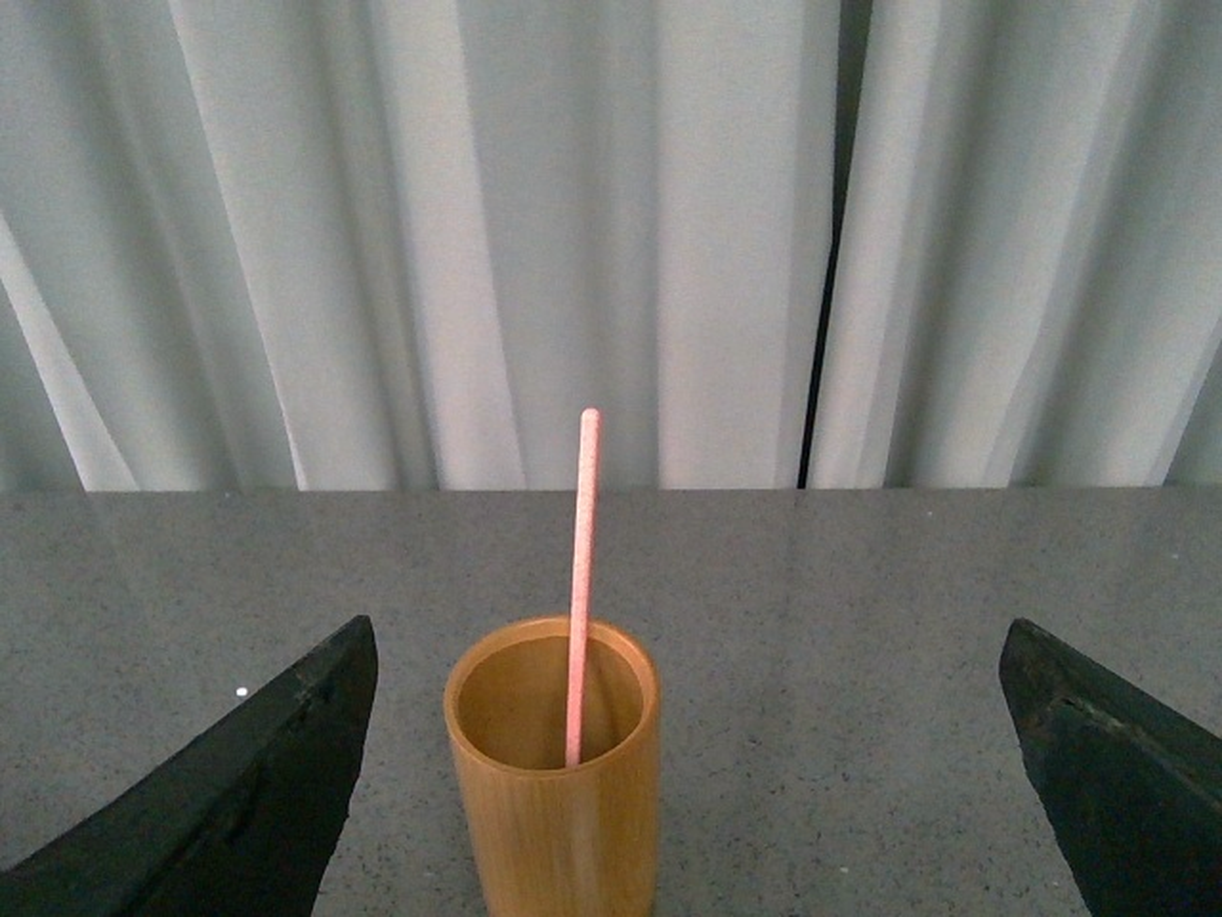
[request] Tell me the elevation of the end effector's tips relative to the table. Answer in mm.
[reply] The drop is 273 mm.
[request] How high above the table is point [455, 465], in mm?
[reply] It's 22 mm up.
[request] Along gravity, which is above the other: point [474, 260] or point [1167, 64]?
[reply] Point [1167, 64] is higher.
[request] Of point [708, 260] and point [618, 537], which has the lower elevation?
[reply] It's point [618, 537].
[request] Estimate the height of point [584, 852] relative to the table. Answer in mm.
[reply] It's 83 mm up.
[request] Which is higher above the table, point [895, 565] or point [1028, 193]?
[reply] Point [1028, 193] is higher.
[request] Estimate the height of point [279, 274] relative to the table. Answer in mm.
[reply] It's 199 mm up.
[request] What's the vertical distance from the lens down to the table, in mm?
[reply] It's 342 mm up.
